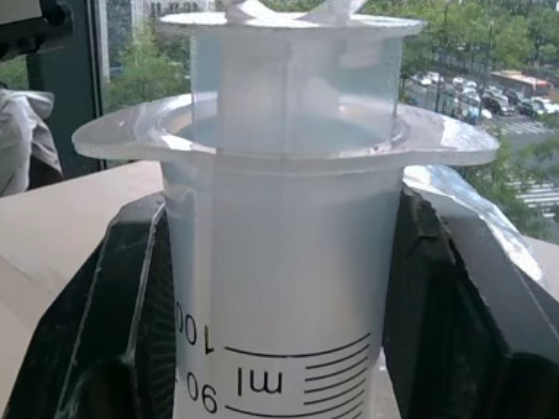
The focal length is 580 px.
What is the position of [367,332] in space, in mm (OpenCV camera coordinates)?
(12, 18, 87)

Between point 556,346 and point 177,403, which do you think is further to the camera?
point 177,403

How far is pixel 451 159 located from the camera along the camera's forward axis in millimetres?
78

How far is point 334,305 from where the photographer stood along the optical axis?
82 millimetres

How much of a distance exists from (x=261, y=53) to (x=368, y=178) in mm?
21

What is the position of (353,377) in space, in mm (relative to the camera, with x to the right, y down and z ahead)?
(11, 25, 88)

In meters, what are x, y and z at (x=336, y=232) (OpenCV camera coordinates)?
(0.007, 0.003, 0.077)

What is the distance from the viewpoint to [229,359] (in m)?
0.083

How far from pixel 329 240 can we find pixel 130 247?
0.027 metres

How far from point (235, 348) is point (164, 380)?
0.011m

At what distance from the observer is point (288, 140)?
7.4 cm

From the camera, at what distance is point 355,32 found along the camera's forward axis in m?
0.070

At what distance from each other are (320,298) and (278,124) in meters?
0.024

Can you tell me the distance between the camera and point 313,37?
6.9cm

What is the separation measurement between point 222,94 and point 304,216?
1.9cm

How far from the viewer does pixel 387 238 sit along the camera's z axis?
8.3 centimetres

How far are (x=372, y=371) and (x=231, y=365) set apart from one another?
2.3 cm

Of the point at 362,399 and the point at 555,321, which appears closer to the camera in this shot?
the point at 555,321

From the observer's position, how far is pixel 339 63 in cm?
7.2

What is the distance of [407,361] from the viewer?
8.2 cm
